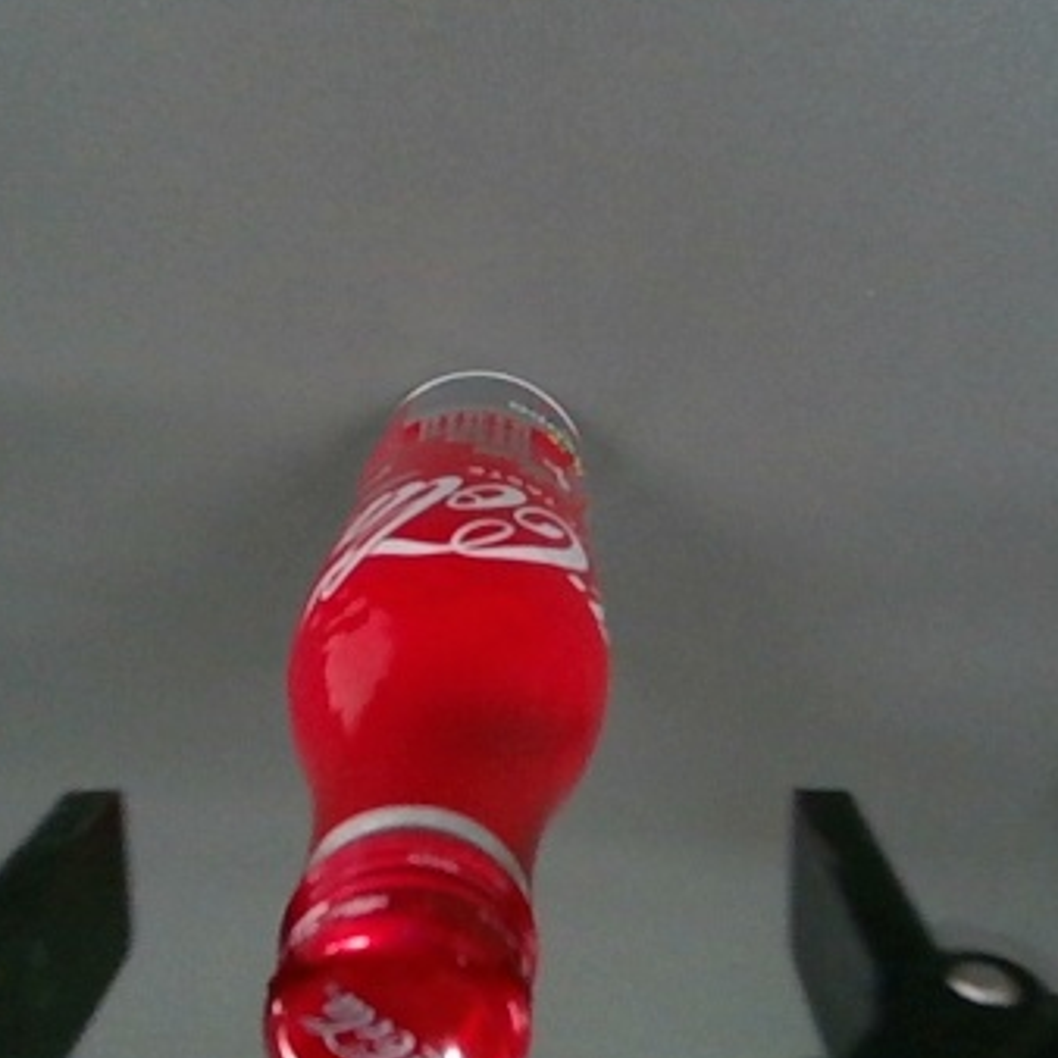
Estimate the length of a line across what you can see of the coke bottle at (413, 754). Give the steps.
Physical span ≈ 4.1 cm
Endpoints: (299, 747), (584, 765)
Span in pixels = √((584 - 299)² + (765 - 747)²) = 286 px
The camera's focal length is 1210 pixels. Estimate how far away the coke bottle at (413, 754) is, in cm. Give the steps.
Distance from the camera = focal length × physical span / span in pixels = 1210 × 4.1 / 286 = 17.3 cm
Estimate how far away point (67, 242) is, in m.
0.284
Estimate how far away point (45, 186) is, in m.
0.280
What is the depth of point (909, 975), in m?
0.099
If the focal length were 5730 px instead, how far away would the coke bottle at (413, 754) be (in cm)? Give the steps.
Distance from the camera = focal length × physical span / span in pixels = 5730 × 4.1 / 286 = 82.1 cm
